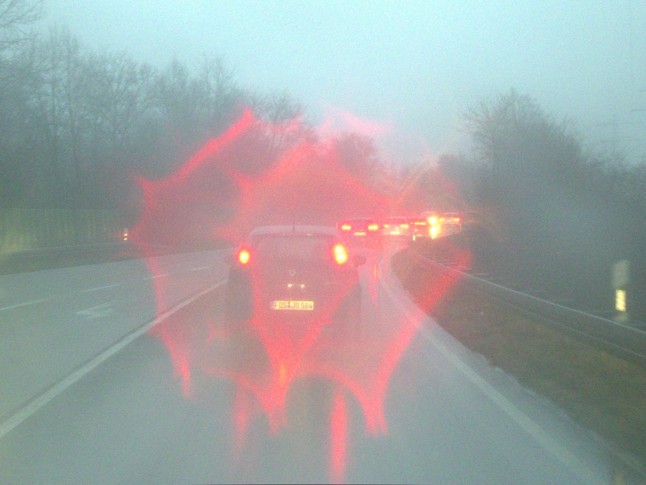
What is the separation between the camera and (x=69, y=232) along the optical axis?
45.2 m

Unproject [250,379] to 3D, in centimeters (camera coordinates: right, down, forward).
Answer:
(-81, 151, 1538)

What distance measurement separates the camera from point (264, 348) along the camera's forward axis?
1549 cm

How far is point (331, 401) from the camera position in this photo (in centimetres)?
1536

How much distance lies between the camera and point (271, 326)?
15507 millimetres

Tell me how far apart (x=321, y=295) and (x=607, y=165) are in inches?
627

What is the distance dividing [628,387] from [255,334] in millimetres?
4680

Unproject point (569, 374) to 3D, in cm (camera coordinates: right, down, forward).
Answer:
(244, 129, 1373)

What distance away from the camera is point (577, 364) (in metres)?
14.1

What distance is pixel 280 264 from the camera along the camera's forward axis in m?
15.4

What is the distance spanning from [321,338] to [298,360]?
1.17ft

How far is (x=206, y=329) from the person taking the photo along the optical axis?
15.6 metres

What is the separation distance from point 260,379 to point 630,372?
16.0 feet

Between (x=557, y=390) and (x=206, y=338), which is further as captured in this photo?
(x=206, y=338)

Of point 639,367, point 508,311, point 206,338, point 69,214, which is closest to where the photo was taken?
point 639,367

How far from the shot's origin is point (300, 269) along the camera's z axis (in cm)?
1551

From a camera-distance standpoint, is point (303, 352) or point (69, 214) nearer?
point (303, 352)

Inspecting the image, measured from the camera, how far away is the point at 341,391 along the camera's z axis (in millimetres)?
15449

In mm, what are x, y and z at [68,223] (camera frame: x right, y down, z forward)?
(-8376, -623, 45361)

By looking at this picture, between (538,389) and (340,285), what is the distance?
3.32 metres

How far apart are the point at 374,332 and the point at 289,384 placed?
1.11m

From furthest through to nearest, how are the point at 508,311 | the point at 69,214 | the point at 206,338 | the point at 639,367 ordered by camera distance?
the point at 69,214 > the point at 508,311 > the point at 206,338 > the point at 639,367

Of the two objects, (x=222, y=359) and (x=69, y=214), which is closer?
(x=222, y=359)
